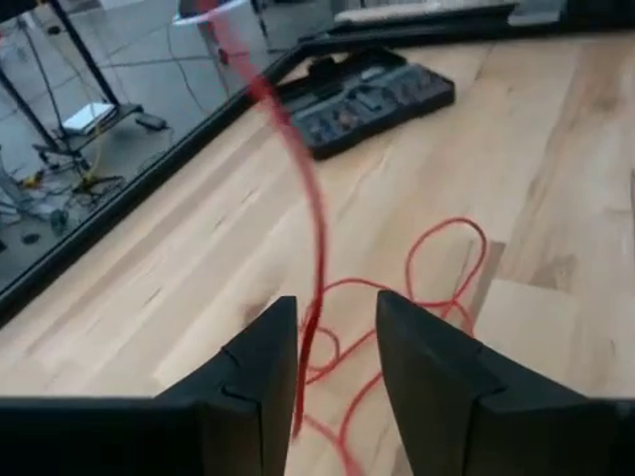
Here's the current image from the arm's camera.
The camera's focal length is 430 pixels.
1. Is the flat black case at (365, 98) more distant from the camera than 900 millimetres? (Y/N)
N
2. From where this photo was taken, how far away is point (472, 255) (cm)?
Approx. 28.5 centimetres
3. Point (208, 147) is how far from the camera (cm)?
Approx. 51.3 centimetres
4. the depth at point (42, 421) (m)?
Approx. 0.032 metres
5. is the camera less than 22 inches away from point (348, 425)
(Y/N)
Y
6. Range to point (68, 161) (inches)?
Approx. 101.4 inches
